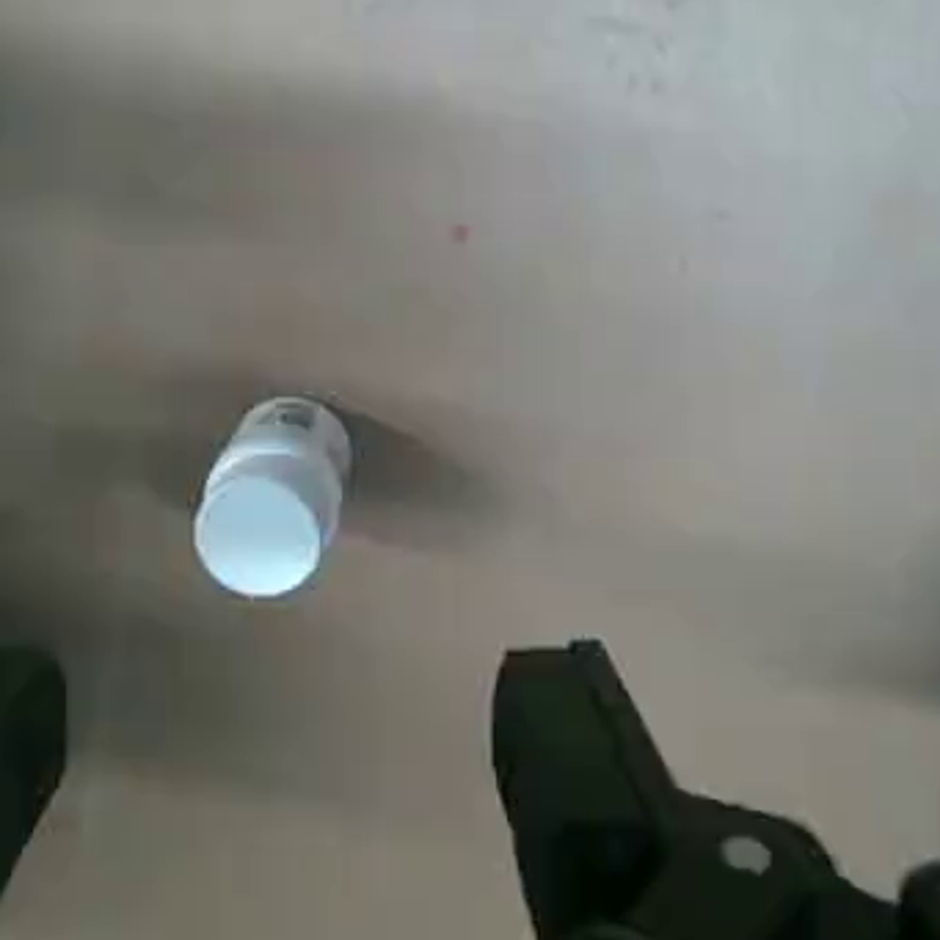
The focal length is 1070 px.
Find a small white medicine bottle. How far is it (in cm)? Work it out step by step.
Location: (271, 494)
Opposite edges: (214, 466), (337, 528)
Size in pixels = √((337 − 214)² + (528 − 466)²) = 138 px
Actual size ≈ 3.2 cm
Distance = focal length × actual size / size in pixels = 1070 × 3.2 / 138 = 24.8 cm
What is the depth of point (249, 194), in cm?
28.4
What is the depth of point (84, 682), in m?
0.326
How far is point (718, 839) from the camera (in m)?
0.095
